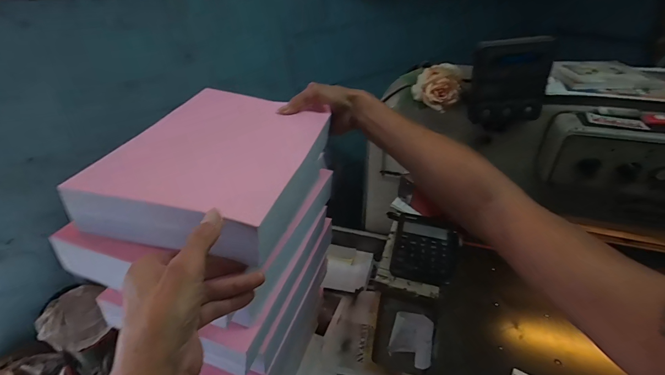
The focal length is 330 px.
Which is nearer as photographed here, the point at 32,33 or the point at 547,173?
the point at 547,173

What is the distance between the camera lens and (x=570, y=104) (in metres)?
0.627

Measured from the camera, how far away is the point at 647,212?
0.668 metres

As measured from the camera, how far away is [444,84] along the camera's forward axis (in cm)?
64.8

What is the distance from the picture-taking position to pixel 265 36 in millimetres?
1152

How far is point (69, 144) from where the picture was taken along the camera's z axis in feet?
3.326

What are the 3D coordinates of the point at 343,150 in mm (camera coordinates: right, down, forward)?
(51, -164, 1487)

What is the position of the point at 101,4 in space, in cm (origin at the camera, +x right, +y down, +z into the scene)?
(-60.9, -48.3, 87.4)

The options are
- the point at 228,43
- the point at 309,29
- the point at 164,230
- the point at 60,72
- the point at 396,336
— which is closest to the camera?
the point at 164,230

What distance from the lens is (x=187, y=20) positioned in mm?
1001

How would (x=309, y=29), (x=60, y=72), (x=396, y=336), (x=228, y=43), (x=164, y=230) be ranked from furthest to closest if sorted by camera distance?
(x=309, y=29)
(x=228, y=43)
(x=60, y=72)
(x=396, y=336)
(x=164, y=230)

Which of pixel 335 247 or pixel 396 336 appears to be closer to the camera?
pixel 396 336

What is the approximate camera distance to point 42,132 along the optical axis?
37.49 inches

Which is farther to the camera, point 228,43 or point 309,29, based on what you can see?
point 309,29

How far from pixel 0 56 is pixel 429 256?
109.9cm

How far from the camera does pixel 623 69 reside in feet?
2.244

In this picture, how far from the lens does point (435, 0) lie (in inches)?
53.42

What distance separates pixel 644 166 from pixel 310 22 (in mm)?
1088

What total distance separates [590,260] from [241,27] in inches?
44.43

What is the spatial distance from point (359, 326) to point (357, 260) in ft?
0.647

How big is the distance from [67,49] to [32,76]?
111mm

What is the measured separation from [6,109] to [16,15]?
24.2 cm

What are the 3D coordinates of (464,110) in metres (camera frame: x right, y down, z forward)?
(0.262, -0.153, 0.659)
